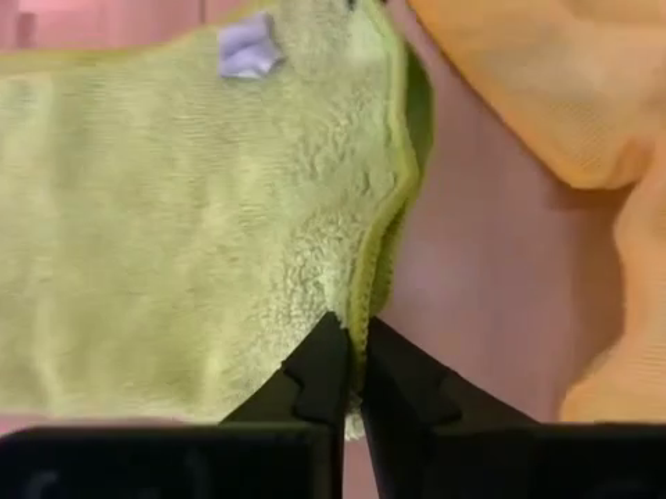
**Question:** I'm trying to tell which is farther from the camera, the spot at (x=379, y=423) or the pale label seen at (x=247, y=47).
**Answer:** The pale label seen at (x=247, y=47)

**Question:** Less than 110 millimetres between the lens and the spot at (x=28, y=318)? Reply YES or NO.
**Answer:** NO

**Question:** I need to know which is nearer the camera, the spot at (x=376, y=348) or the spot at (x=171, y=230).
**Answer:** The spot at (x=376, y=348)

**Question:** The spot at (x=92, y=247) is how far from the camera?
**Answer:** 166 millimetres

**Question:** Estimate how far from the lens the spot at (x=648, y=219) is.
**Answer:** 149 millimetres

